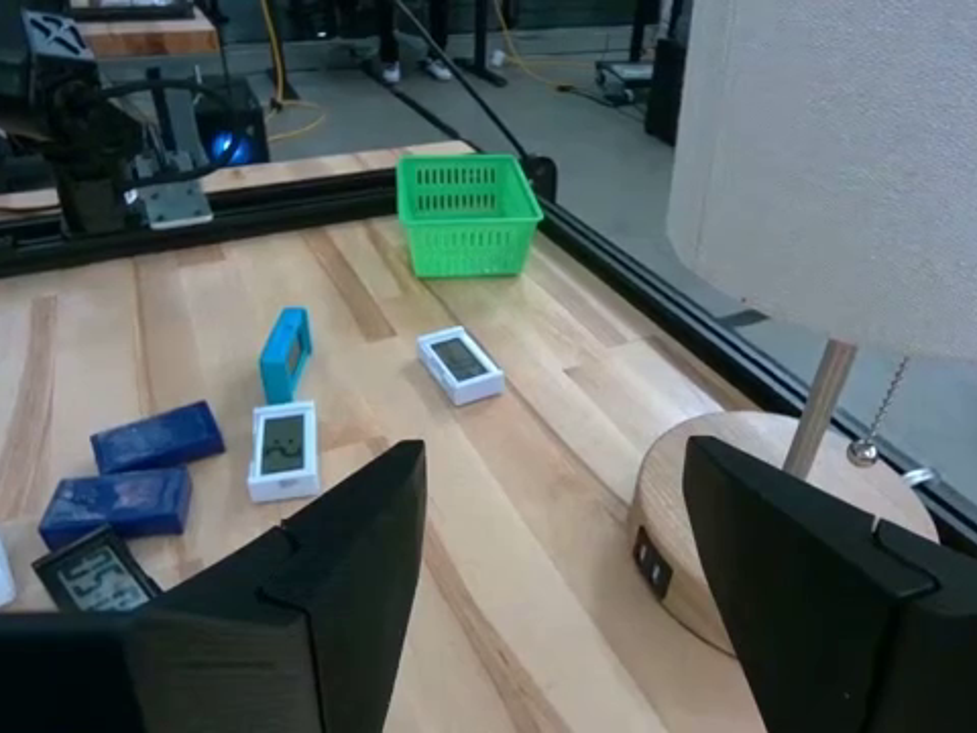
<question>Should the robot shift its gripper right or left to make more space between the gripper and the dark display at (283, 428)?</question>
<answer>right</answer>
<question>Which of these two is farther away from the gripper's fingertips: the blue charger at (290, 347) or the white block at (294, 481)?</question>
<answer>blue charger</answer>
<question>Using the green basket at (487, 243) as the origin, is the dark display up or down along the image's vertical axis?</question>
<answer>down</answer>
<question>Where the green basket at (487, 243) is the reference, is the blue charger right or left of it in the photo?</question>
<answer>left</answer>
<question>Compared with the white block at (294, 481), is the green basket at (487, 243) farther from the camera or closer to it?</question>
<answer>farther</answer>
